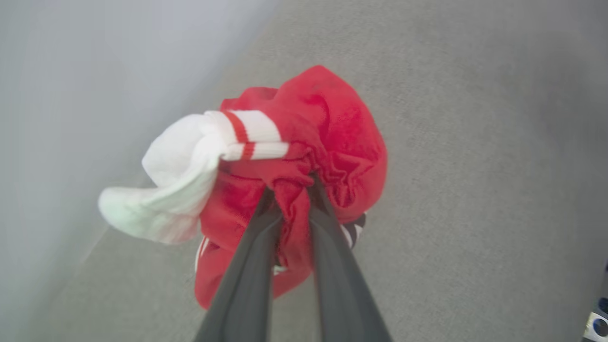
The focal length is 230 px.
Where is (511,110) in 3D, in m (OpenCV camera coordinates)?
(0.252, -0.064, 0.270)

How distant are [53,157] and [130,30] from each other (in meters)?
0.236

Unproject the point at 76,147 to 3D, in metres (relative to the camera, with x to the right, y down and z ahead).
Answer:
(-0.374, -0.025, 0.369)

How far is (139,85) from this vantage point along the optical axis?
0.410 metres

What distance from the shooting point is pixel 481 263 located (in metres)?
0.221

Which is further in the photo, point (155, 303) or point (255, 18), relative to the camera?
point (255, 18)

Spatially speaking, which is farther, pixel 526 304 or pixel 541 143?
pixel 541 143

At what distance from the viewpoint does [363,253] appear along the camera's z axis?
23.2 cm

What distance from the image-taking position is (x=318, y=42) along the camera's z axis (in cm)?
34.7

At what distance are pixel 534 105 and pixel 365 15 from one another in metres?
0.258

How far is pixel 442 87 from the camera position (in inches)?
11.36

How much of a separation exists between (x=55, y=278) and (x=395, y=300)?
2.077 feet

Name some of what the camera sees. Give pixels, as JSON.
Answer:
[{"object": "garment", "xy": [332, 123]}]

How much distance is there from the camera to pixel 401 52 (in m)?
0.317

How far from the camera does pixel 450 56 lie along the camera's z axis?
12.03 inches

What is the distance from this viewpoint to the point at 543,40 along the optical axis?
30.2cm

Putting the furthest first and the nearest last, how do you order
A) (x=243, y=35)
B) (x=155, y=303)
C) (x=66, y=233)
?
(x=243, y=35) > (x=66, y=233) > (x=155, y=303)

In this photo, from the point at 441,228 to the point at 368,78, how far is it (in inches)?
7.89
